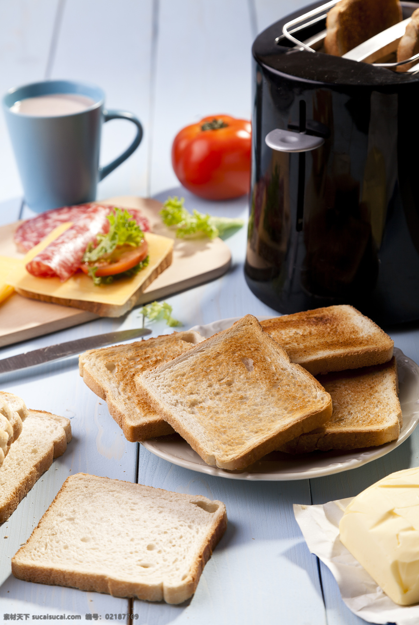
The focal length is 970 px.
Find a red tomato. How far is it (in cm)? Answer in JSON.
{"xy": [214, 157], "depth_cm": 81.9}
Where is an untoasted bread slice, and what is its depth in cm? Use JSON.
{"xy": [122, 541], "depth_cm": 52.5}
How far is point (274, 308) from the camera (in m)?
0.70
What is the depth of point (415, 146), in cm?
60.4
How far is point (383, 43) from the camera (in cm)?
62.4
